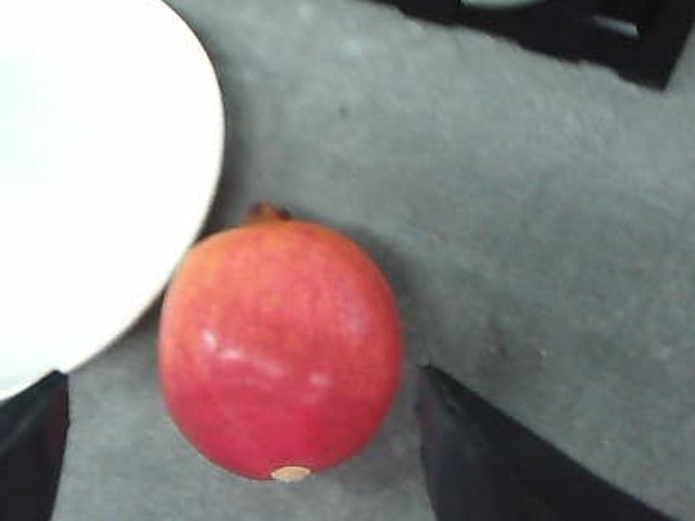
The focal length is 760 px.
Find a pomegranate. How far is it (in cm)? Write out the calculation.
Position in the image: (280, 340)
Edge pixels: (235, 471), (322, 226)
Size in pixels = sqrt((322 - 235)**2 + (471 - 226)**2) = 260 px
True size ~ 7.7 cm
Distance = focal length * true size / size in pixels = 760 * 7.7 / 260 = 22.5 cm
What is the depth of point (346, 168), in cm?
30.7
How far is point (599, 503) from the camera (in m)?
0.08
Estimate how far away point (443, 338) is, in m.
0.27
